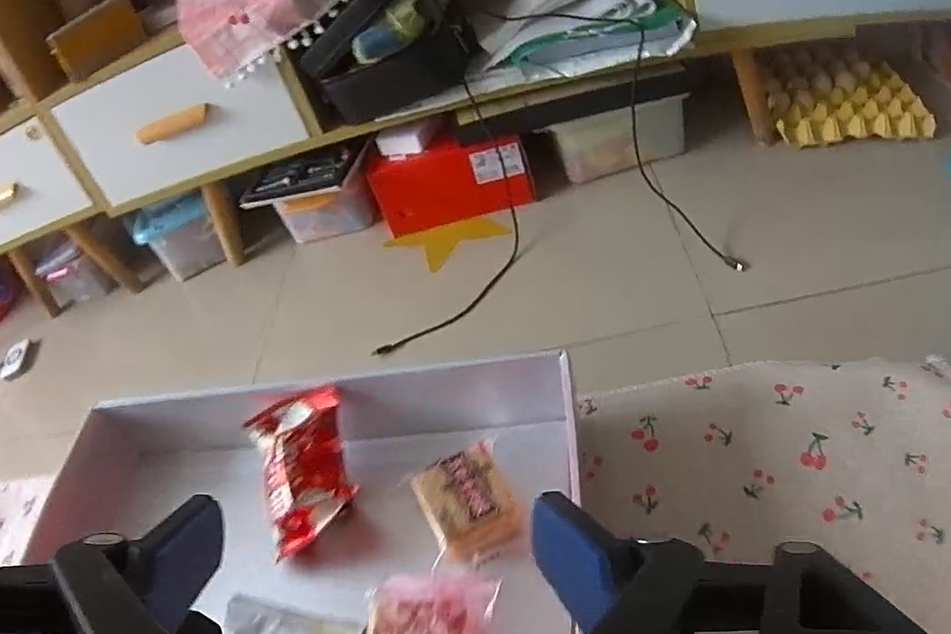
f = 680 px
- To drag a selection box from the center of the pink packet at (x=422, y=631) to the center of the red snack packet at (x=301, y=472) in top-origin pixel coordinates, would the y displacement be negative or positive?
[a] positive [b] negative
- b
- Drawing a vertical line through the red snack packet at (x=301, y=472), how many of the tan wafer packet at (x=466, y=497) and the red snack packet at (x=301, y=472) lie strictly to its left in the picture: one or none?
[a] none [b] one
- a
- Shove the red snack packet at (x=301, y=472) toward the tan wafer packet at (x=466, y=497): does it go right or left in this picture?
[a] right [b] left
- a
